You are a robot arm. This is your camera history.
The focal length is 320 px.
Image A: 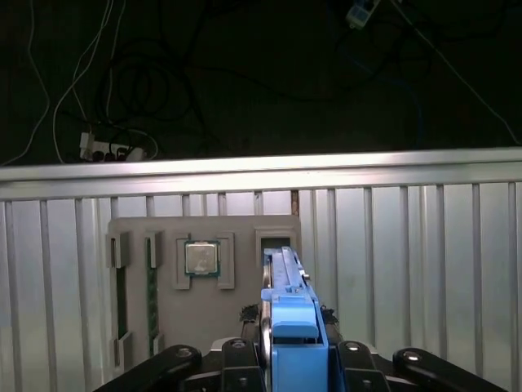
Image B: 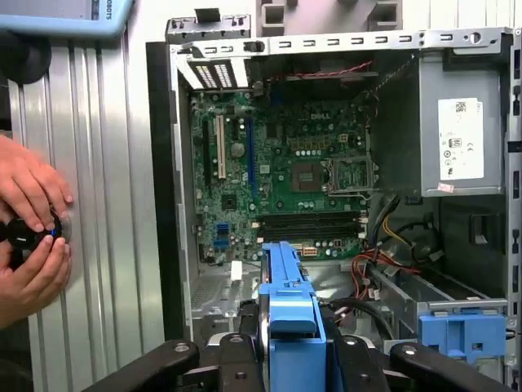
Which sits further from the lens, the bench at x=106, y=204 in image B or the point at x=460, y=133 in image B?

The bench at x=106, y=204 in image B.

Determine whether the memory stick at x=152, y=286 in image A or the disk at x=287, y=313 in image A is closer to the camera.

The disk.

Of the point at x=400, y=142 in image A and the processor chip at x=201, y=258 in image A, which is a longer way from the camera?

The point at x=400, y=142 in image A.

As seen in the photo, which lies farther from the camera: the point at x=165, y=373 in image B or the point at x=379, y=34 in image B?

The point at x=379, y=34 in image B.

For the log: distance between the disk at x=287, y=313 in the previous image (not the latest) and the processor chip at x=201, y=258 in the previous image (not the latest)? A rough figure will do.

Around 22cm.

